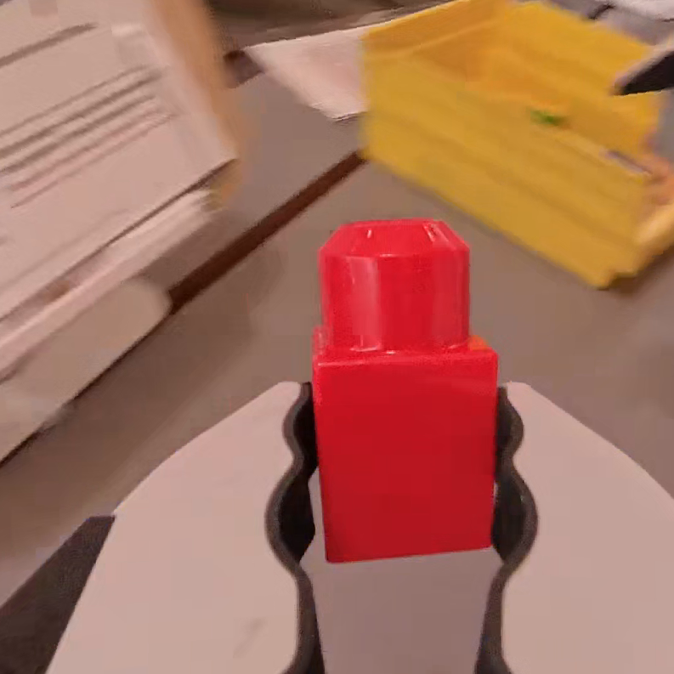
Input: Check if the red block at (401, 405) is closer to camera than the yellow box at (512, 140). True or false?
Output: True.
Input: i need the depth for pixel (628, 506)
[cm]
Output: 8.8
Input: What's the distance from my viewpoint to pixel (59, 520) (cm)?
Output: 37.3
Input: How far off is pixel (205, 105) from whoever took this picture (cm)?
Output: 44.2
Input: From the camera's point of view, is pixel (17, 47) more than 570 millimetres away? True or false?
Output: False.
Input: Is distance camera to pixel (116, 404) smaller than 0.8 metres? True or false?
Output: True.
